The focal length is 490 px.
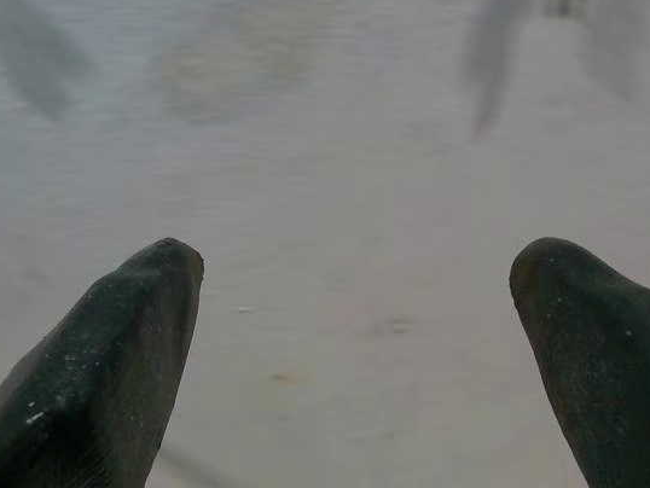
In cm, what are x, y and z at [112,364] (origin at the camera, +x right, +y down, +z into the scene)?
(-2.7, 1.5, 6.3)

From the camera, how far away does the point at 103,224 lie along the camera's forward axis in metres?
0.212

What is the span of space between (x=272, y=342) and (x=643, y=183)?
0.629ft

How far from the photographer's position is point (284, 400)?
0.294 meters

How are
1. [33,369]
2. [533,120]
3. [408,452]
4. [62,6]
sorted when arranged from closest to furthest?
[33,369] → [62,6] → [533,120] → [408,452]

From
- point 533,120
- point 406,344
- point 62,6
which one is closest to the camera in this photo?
point 62,6

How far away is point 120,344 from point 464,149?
17.1 centimetres

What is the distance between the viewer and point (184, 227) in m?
0.216

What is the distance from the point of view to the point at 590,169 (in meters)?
0.213

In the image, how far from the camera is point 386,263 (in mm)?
236

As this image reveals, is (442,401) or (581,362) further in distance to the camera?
(442,401)

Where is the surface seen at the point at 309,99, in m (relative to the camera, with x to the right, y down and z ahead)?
(-0.006, -0.055, 0.186)

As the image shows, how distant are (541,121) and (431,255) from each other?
7.6cm

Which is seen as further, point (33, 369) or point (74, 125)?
point (74, 125)

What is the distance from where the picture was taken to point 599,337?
7.4 cm

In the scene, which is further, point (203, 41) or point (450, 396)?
point (450, 396)

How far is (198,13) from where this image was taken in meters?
0.165

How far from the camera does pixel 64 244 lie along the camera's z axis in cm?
21.6

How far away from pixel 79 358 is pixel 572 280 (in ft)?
0.246

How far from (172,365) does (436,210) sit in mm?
159

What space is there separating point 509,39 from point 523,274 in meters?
0.117

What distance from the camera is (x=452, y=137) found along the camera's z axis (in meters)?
0.200

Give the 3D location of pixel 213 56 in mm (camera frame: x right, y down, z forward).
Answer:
(-40, -68, 174)
